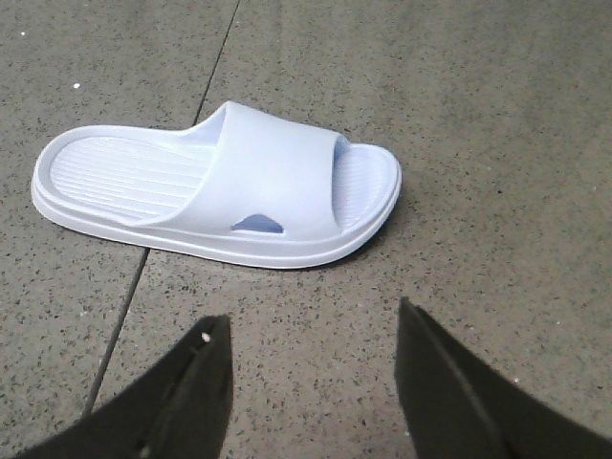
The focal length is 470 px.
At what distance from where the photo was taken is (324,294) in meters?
0.286

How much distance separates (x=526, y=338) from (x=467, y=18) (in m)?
0.382

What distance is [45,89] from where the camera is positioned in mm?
402

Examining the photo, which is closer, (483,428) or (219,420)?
(483,428)

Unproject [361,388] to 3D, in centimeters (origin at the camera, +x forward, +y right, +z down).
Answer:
(24.9, 3.1, 9.0)

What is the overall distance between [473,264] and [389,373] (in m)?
0.097

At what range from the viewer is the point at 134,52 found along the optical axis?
0.446 meters

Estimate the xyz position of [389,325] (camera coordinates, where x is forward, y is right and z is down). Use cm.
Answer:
(27.4, 5.0, 6.2)

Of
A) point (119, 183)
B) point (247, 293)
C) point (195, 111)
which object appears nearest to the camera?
point (247, 293)

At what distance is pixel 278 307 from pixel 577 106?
0.332 meters

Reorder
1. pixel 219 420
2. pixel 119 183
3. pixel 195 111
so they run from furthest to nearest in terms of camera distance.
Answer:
pixel 195 111, pixel 119 183, pixel 219 420

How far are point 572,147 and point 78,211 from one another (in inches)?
14.62

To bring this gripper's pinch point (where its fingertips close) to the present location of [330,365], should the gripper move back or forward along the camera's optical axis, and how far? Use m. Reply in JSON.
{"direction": "forward", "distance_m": 0.140}

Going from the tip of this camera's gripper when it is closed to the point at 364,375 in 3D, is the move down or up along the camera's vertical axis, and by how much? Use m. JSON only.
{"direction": "down", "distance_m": 0.052}

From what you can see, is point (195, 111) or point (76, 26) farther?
point (76, 26)

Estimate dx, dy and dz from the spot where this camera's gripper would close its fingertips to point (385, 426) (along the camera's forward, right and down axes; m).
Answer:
(0.121, 0.039, 0.072)

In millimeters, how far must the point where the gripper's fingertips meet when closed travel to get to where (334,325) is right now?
159

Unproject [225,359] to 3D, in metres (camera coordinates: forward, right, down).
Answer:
(0.107, -0.018, 0.032)

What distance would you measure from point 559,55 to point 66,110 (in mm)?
465

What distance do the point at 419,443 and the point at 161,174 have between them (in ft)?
0.842

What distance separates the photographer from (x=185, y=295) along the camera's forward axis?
0.924 ft

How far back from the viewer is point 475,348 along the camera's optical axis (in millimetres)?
267

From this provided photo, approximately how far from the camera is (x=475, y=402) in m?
0.074

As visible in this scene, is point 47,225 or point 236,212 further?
point 47,225

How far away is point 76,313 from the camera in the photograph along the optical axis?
0.270 m

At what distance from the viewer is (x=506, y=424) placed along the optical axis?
0.221 feet

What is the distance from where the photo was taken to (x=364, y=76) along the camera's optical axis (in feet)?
1.440
